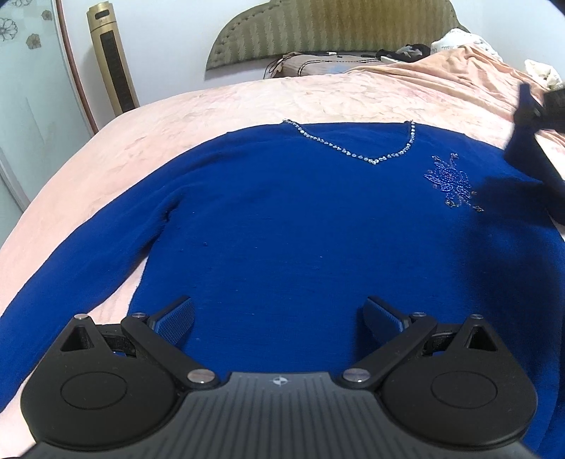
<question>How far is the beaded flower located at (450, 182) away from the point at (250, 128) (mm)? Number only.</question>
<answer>261</answer>
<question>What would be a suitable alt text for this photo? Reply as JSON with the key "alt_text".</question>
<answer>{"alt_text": "Blue top with a beaded neckline laid on a peach-covered bed in front of a dark gripper"}</answer>
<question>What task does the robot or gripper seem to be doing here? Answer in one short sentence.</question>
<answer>It seems to be handling or folding a garment laid out on a bed.</answer>
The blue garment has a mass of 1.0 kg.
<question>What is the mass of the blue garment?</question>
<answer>1.0 kg</answer>
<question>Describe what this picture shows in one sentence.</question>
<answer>A blue long-sleeved top with a beaded neckline is spread out on a peach-covered bed, with two dark gripper fingers in the foreground.</answer>
